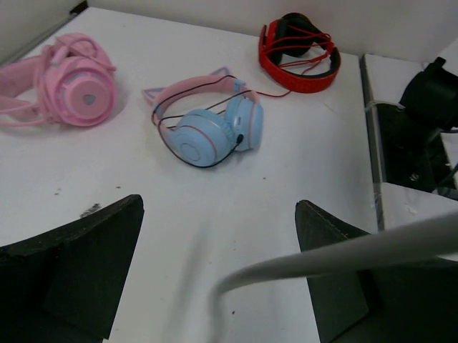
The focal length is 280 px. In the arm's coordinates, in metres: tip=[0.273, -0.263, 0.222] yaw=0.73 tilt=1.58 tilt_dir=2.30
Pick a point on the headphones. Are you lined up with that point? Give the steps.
Headphones: pixel (72, 78)
Going straight down, the gripper lands at: (213, 310)
Offset right in the picture ≈ -0.214 m
Offset up in the picture ≈ 0.278 m
Picture right, in the arm's axes = (cos(yaw), sin(yaw)) = (cos(0.73), sin(0.73)) = (0.745, 0.667)
Picture up, in the arm's axes = (-sin(yaw), cos(yaw)) = (-0.667, 0.745)
Move = offset right × picture right + offset up × picture up = -0.214 × (0.745, 0.667) + 0.278 × (-0.667, 0.745) = (-0.345, 0.064) m
Goal = tip + move = (0.273, -0.263) + (-0.345, 0.064) = (-0.072, -0.199) m
Distance to move = √((-0.345)² + 0.064²) = 0.351 m
Lined up (within 0.02 m)? 0.351 ≥ 0.02, so no
